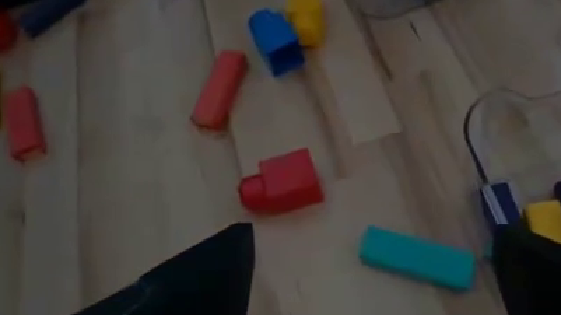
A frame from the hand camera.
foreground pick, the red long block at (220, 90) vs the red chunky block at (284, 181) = red chunky block
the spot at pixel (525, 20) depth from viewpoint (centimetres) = 39.0
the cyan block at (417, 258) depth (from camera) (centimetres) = 29.6
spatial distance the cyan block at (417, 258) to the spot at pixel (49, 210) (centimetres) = 30.1
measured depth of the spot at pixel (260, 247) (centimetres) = 34.1
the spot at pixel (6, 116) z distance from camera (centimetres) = 46.5
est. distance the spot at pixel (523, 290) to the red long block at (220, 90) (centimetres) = 34.4
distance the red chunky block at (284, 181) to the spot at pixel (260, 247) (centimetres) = 5.4
